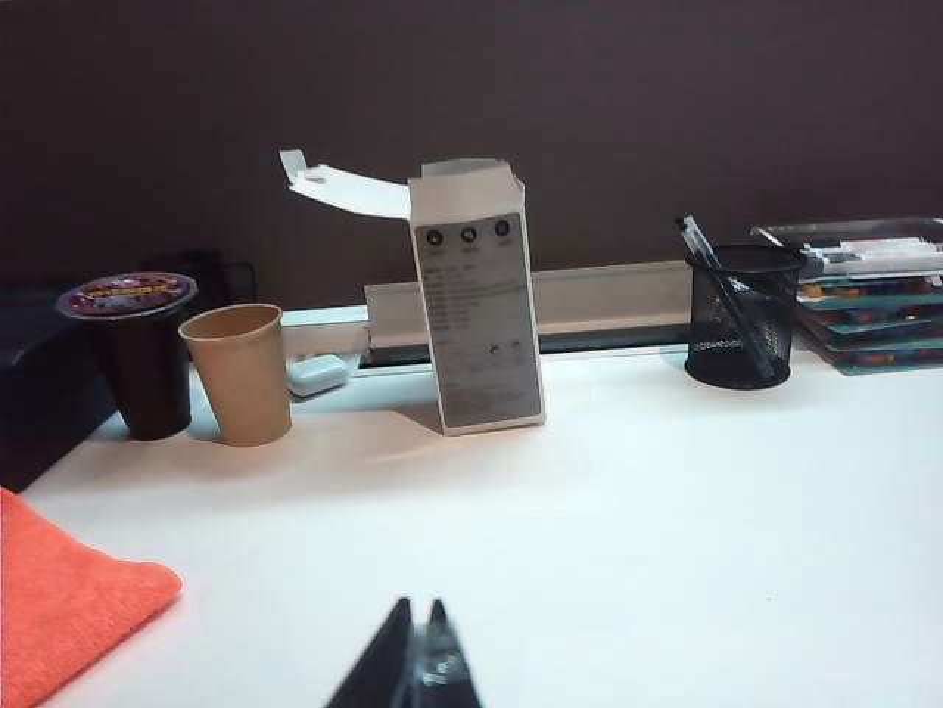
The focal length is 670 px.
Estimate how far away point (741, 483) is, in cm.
42.7
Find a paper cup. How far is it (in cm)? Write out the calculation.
Location: (239, 373)
Edge pixels: (228, 307), (241, 446)
Span in the image = √((241 - 228)² + (446 - 307)²) = 140 px
Real span ≈ 11.2 cm
Distance from the camera = focal length · real span / span in the image = 670 · 11.2 / 140 = 53.6 cm
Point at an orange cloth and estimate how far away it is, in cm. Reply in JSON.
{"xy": [67, 595], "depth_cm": 35.9}
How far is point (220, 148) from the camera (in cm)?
67.8
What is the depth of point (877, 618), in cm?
31.7
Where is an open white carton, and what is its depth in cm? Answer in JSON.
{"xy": [475, 300], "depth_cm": 46.7}
